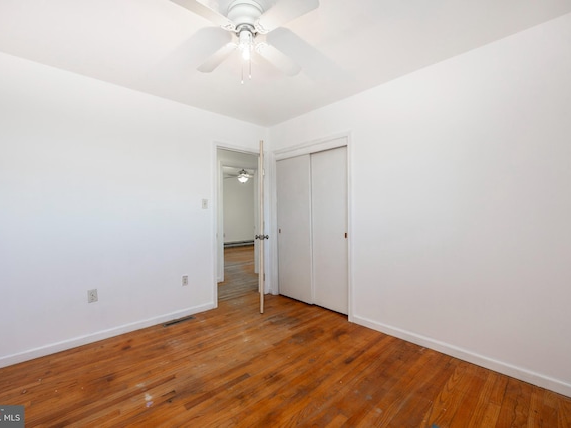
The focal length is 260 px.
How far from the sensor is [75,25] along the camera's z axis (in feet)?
5.58

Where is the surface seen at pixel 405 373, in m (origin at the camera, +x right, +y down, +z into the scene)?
(0.91, 1.22, 2.03)

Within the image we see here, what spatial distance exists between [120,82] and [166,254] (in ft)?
5.95

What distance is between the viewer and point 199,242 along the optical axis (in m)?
3.19

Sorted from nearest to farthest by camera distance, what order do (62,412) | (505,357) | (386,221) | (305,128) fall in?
1. (62,412)
2. (505,357)
3. (386,221)
4. (305,128)

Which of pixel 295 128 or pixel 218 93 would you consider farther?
pixel 295 128

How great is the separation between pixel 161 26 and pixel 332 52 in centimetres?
125

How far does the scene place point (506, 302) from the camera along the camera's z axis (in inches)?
79.8

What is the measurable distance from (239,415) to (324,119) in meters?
2.96

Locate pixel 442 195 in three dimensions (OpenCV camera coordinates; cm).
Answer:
(134, -16, 231)

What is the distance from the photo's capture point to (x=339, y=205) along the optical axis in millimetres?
3139

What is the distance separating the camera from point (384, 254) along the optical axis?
269 centimetres

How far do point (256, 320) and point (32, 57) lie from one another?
3170 millimetres

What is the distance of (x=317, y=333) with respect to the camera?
2.67 metres

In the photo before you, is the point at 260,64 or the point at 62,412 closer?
the point at 62,412

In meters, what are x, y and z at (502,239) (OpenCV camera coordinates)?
(1.63, 0.19, 2.04)

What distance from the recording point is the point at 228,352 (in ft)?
7.51

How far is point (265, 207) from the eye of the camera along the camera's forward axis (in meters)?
3.89

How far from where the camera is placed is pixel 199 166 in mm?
3179

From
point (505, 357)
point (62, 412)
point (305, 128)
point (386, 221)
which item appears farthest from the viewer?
point (305, 128)

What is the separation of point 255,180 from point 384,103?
2.93m

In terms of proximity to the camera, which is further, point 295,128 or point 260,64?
point 295,128

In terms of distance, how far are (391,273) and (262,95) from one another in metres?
2.28
